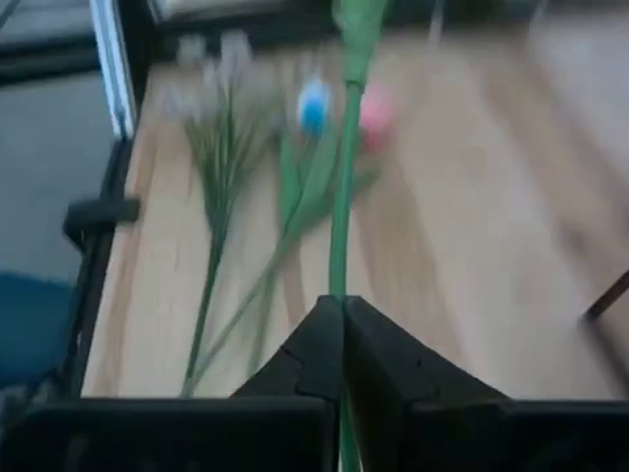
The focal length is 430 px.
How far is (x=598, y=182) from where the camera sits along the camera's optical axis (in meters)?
0.32

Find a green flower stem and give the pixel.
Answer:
(338, 268)

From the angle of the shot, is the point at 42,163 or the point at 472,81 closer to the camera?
the point at 472,81

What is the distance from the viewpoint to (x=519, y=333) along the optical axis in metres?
0.26

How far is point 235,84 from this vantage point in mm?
408

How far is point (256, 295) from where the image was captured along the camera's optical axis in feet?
0.93

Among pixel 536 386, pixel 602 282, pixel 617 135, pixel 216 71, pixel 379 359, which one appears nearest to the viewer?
pixel 379 359

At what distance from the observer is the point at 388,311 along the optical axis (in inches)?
10.71

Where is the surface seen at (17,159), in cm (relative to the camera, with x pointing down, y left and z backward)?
(-31.1, 120.5, -167.3)

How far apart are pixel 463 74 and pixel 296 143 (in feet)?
0.62

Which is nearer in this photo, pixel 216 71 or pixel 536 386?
pixel 536 386

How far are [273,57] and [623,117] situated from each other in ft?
1.08

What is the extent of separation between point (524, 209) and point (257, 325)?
209 mm

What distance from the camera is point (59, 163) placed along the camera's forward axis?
5.378 ft

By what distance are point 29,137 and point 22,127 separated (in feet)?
0.28

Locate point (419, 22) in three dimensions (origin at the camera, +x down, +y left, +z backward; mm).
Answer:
(-225, -111, -453)

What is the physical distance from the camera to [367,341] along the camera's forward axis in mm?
79

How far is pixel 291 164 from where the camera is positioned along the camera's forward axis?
0.34m
